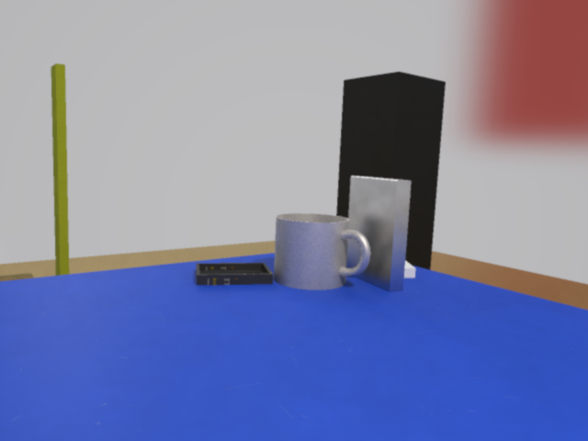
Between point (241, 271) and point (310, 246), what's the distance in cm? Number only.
10.5
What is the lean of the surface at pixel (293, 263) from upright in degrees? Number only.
0
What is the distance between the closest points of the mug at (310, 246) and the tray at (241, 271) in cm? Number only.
0.5
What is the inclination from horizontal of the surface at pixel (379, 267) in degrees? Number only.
90
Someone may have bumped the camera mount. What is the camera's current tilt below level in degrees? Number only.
7
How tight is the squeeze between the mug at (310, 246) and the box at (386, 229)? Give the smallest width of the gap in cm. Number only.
1.8
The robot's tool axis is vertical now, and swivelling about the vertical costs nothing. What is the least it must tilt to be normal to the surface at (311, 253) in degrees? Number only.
90
